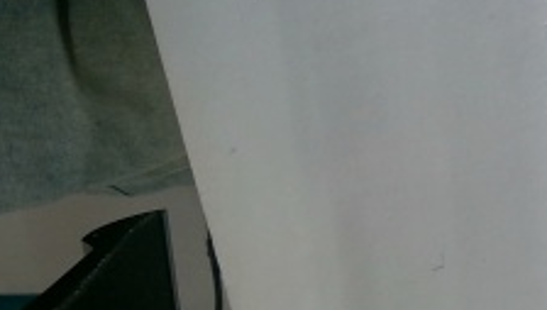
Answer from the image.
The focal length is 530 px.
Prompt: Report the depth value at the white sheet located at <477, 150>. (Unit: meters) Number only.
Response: 0.229

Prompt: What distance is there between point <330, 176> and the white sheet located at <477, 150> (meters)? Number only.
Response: 0.067

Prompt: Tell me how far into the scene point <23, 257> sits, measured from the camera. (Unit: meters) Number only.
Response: 0.878

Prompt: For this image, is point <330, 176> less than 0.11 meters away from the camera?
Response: Nope

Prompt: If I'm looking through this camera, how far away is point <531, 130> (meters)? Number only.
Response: 0.226

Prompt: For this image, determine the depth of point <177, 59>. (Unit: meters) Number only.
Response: 0.235

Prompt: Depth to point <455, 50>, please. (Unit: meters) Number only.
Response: 0.225

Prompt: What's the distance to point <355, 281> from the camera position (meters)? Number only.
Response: 0.240

